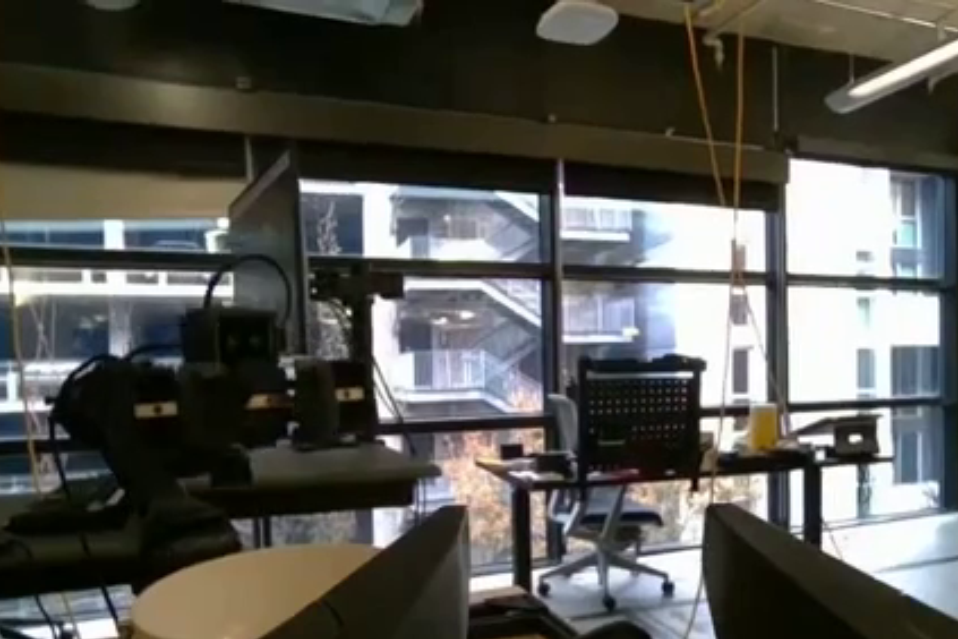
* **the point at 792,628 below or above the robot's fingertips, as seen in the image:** below
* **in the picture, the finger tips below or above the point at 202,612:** above
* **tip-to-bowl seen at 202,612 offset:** 19.4 cm to the left, 19.8 cm down and 25.1 cm forward
